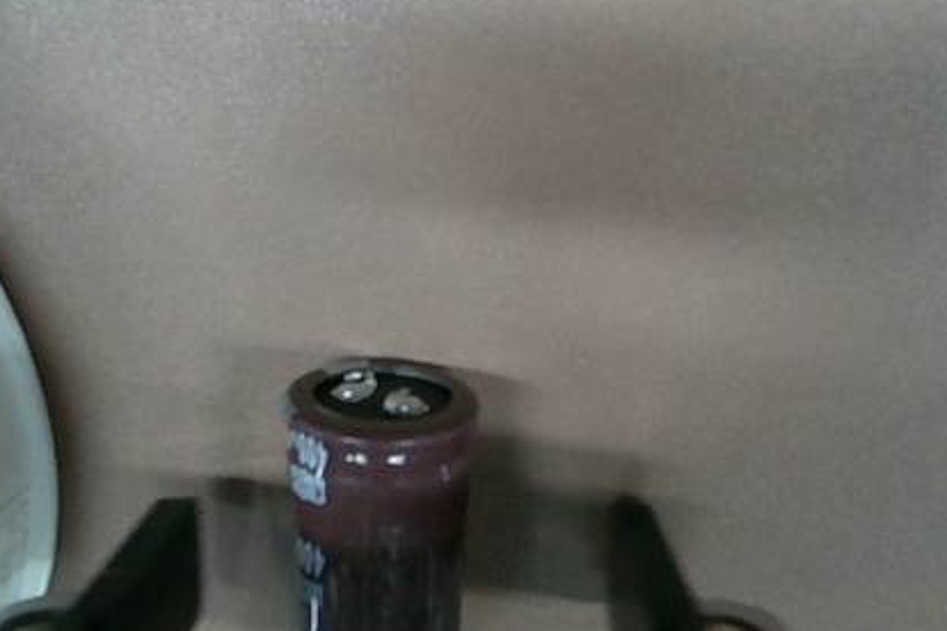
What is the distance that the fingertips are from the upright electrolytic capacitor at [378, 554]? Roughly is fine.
0.04 meters

